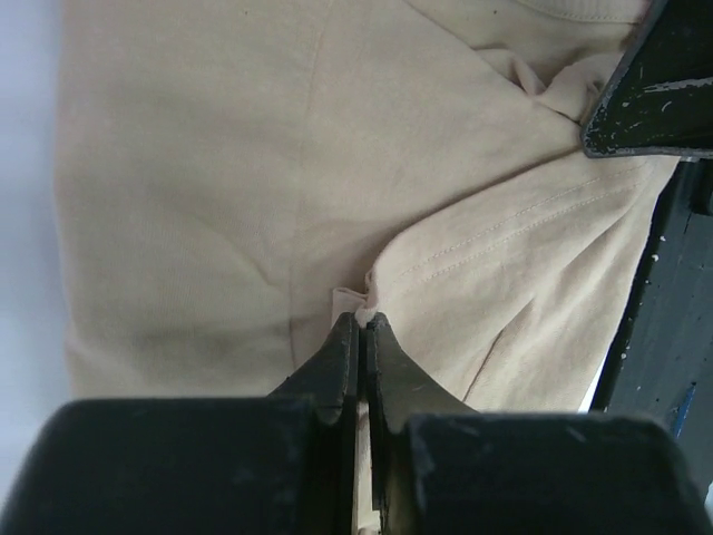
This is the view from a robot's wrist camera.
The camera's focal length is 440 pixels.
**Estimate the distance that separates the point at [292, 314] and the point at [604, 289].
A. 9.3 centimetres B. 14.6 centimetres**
B. 14.6 centimetres

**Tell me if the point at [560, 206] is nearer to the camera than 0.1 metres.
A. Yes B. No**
B. No

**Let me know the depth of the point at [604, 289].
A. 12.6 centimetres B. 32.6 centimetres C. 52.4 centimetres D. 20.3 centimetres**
D. 20.3 centimetres

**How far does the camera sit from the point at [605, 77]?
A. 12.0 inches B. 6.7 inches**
B. 6.7 inches

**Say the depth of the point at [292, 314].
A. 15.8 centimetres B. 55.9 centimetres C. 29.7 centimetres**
A. 15.8 centimetres

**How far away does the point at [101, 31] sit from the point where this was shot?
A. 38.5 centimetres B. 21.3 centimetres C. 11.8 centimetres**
C. 11.8 centimetres

